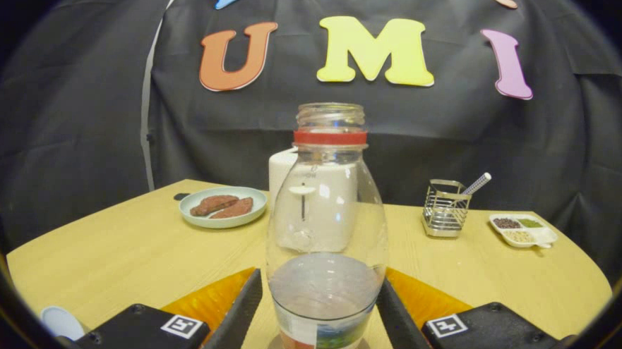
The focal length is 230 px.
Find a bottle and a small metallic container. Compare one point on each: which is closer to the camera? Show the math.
Bottle: pixel (326, 241), depth: about 9.5 cm
Small metallic container: pixel (445, 207), depth: about 38.8 cm
Depths: 9.5 < 38.8
Closer: bottle
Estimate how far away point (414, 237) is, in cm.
38.2
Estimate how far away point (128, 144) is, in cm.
76.7
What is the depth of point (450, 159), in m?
0.573
